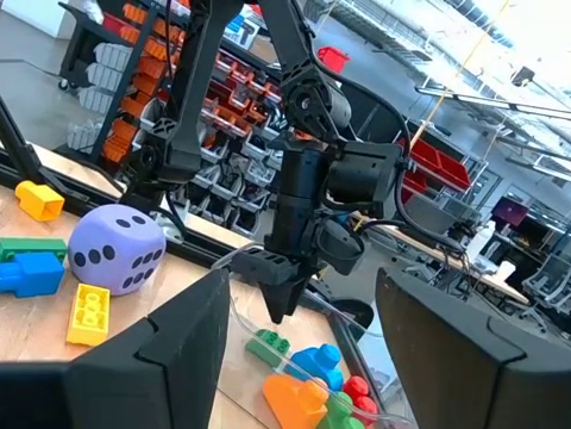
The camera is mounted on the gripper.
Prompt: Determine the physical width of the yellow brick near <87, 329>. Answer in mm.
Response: 34mm.

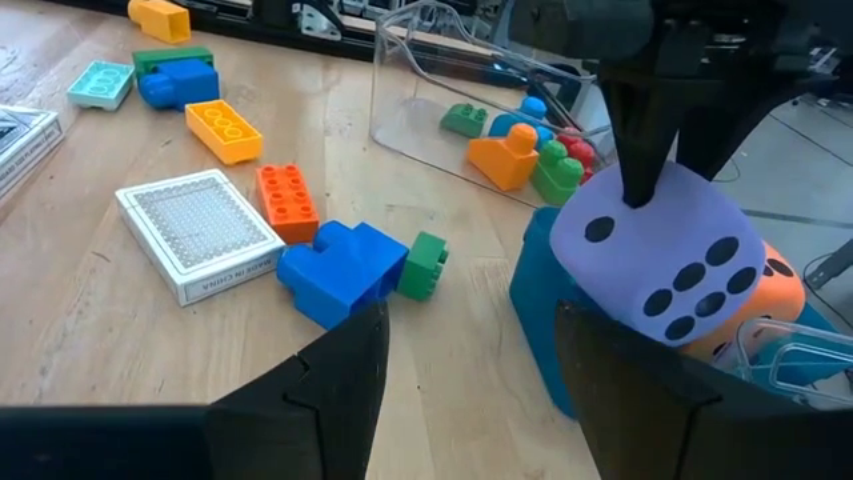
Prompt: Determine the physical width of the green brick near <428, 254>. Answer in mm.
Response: 24mm.

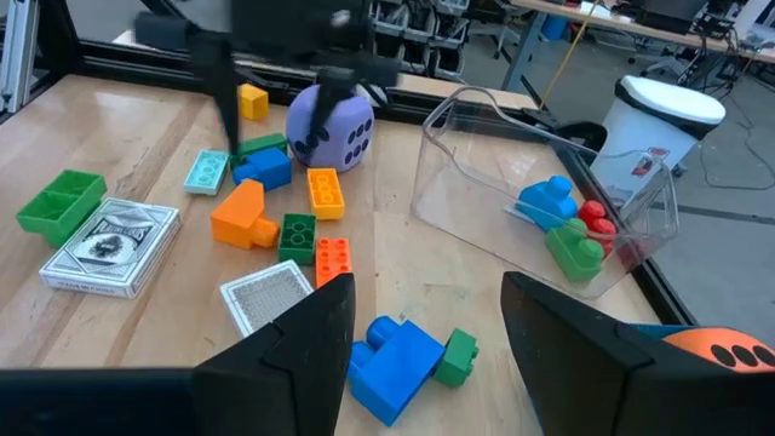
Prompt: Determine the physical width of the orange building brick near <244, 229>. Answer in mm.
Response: 50mm.

